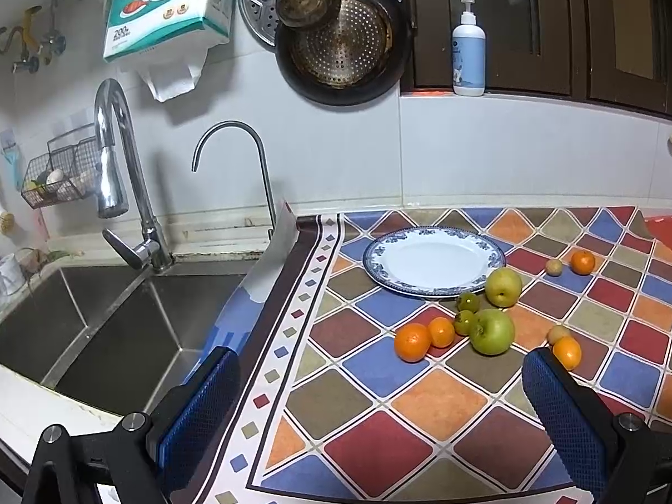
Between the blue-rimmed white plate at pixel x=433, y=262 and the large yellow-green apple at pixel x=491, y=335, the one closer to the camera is the large yellow-green apple.
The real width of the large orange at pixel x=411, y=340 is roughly 3.8 centimetres.
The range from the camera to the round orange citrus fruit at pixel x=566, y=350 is 30.7 centimetres.
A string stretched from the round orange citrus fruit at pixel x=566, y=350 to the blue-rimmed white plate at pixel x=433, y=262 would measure 26.2 centimetres.
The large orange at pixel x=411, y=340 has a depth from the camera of 33.6 centimetres.
